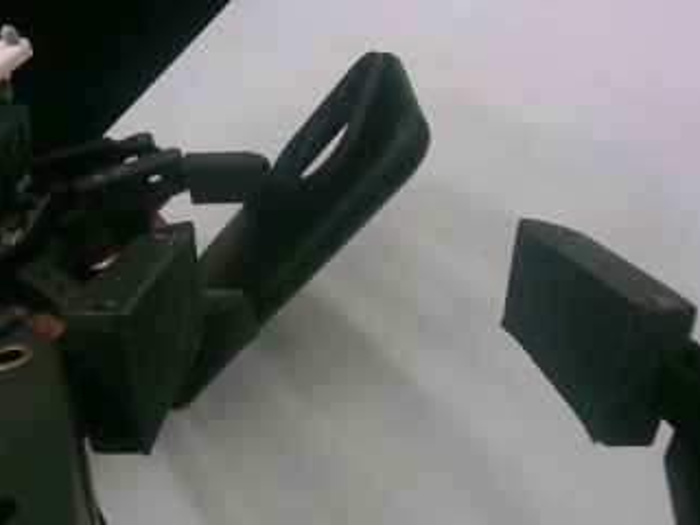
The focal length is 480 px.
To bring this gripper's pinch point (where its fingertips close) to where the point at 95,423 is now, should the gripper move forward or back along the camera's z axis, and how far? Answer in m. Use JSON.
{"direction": "back", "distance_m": 0.041}

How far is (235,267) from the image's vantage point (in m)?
0.18

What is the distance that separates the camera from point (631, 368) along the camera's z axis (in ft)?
0.24

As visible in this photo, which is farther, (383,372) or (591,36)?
(591,36)

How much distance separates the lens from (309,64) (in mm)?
386

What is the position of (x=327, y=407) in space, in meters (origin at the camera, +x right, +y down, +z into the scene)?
(-0.012, 0.074, 0.241)

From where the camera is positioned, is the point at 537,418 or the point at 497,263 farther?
the point at 497,263

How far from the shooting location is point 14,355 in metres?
0.07

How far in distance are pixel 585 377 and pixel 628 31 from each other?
0.28 metres

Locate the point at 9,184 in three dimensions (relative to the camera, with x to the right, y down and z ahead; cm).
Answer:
(-12.5, -2.9, 16.6)

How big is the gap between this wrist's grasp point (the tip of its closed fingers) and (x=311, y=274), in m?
0.05

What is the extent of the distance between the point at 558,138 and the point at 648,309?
0.718 feet

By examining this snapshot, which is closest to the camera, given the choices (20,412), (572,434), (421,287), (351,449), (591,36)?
(20,412)

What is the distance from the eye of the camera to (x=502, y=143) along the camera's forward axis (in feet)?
0.91

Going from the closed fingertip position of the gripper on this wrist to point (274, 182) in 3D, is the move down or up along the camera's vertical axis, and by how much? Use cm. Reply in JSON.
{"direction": "up", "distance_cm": 4.1}

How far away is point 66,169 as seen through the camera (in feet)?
0.66

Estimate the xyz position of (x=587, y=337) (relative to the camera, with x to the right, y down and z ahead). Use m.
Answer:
(0.040, 0.013, 0.083)

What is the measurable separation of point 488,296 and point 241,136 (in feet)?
0.79

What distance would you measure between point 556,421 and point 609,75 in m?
0.19

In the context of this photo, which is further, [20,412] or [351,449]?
[351,449]

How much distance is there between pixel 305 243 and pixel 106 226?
4.21 inches

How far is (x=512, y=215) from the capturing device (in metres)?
0.25

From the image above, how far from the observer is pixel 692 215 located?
21.9 cm

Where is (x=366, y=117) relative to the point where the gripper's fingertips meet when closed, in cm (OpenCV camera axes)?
(0.3, -5.2, 3.8)

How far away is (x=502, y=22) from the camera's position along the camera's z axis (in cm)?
32.4

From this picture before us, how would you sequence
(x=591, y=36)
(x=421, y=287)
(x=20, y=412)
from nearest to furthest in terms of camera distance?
(x=20, y=412)
(x=421, y=287)
(x=591, y=36)
